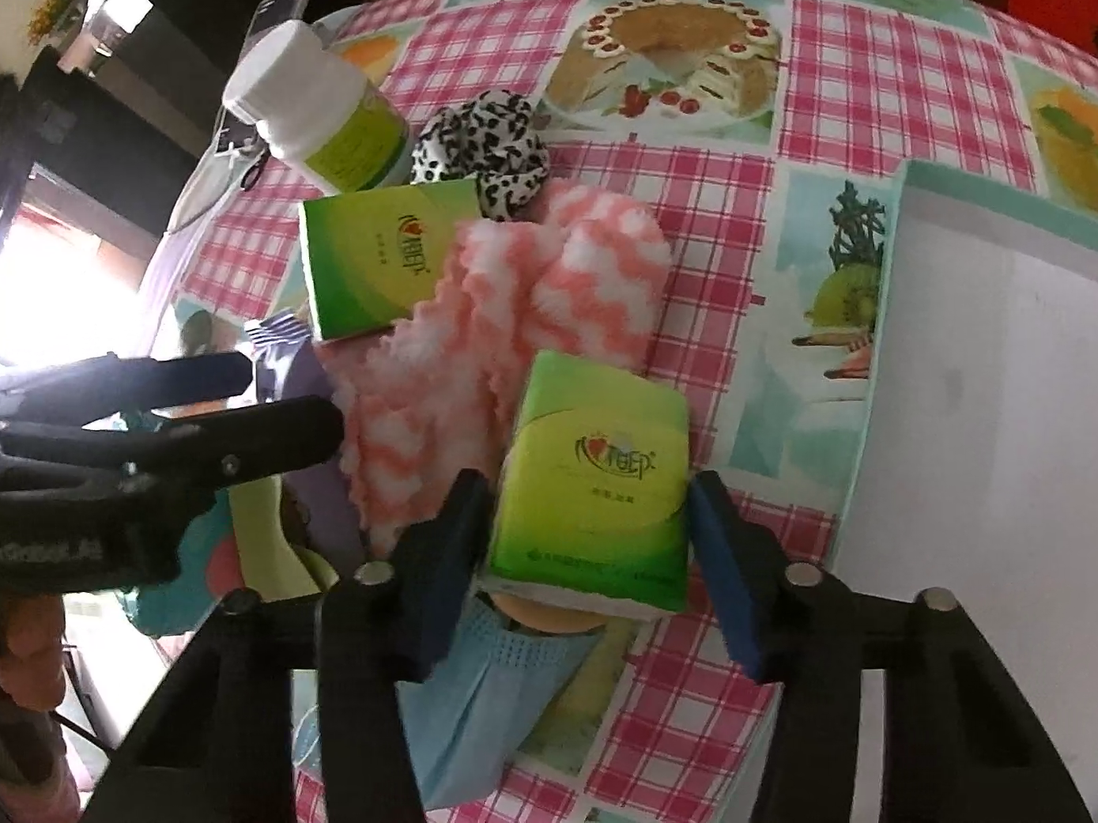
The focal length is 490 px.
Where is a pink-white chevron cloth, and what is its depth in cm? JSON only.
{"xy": [572, 278], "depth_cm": 13.2}
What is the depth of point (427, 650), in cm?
6.5
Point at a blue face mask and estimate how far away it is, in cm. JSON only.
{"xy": [480, 703], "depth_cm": 11.3}
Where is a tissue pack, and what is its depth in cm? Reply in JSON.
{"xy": [590, 528], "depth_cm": 10.1}
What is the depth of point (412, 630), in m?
0.066
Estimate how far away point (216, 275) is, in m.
0.262
